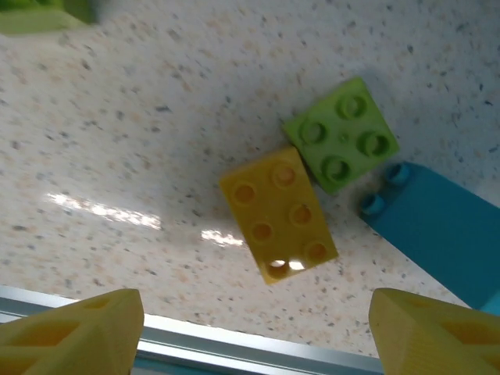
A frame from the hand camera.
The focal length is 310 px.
- If pixels are streamed from the bottom row upward, does the yellow six-stud brick located at [278, 215] arrive after the green four-stud brick located at [341, 143]?
- No
- In which direction, leftward or rightward from the camera, would a sideways sweep of the teal brick located at [437, 231] bring it into contact with the yellow six-stud brick located at [278, 215]?
- Leftward
- Suppose the picture is mirrored left-to-right. Is the green four-stud brick located at [341, 143] then to the left or right of the teal brick located at [437, 231]?
- Right
